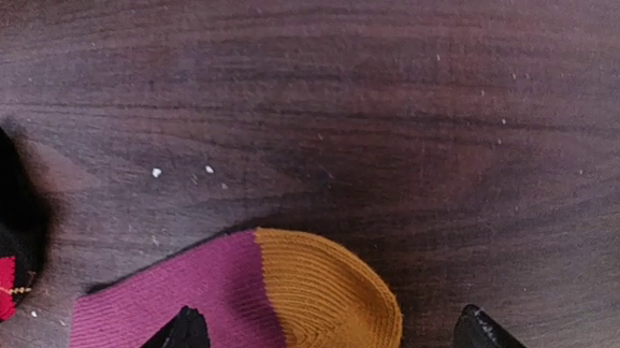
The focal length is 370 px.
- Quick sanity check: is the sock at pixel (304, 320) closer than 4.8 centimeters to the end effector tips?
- yep
